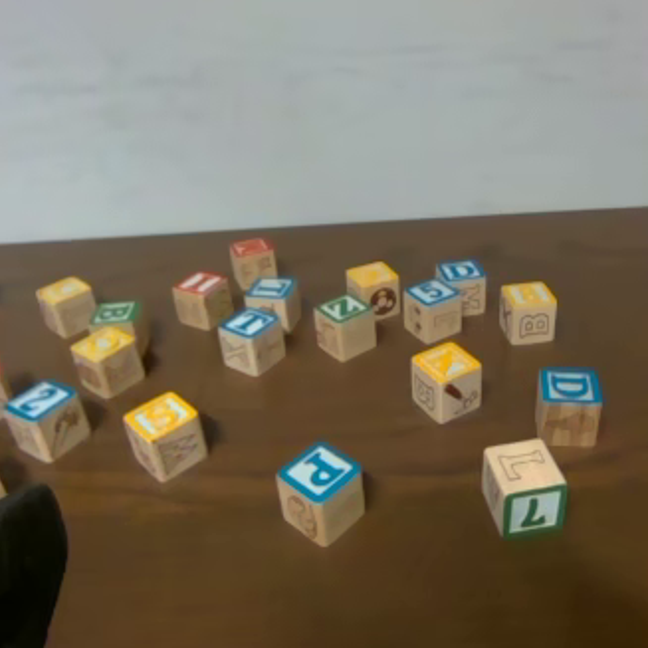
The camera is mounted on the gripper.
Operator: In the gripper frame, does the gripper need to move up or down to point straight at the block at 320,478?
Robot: down
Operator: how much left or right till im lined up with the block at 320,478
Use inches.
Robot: left: 1.2
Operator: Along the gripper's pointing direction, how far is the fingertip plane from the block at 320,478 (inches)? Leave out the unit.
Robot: 6.5
